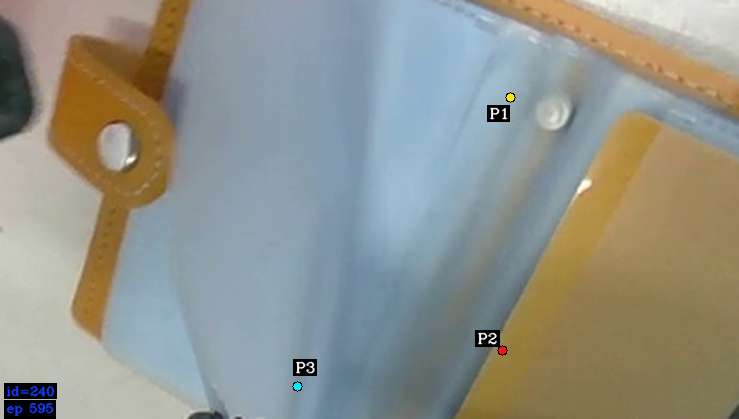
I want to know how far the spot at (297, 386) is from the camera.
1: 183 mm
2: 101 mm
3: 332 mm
1

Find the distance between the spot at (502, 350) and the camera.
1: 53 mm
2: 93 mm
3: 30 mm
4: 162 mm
4

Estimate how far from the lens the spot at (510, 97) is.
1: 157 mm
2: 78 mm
1

